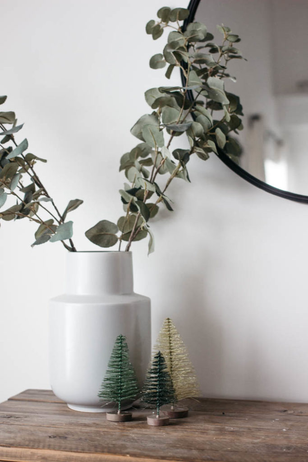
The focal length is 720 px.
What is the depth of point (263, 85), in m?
1.217
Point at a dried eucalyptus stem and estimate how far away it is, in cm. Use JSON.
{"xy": [176, 123], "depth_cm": 115.0}
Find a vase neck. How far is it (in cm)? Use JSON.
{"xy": [99, 273], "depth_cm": 112.3}
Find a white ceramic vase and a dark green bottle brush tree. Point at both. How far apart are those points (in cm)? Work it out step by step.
White ceramic vase: at (95, 326), depth ≈ 109.8 cm
Dark green bottle brush tree: at (119, 381), depth ≈ 107.0 cm
Gap across the image ≈ 8.6 cm
Depth gap = 109.8 - 107.0 = 2.8 cm
Total distance = √(gap across the image² + depth gap²) = √(8.6² + 2.8²) = 9.0 cm
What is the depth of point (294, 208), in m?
1.219
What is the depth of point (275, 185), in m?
1.209
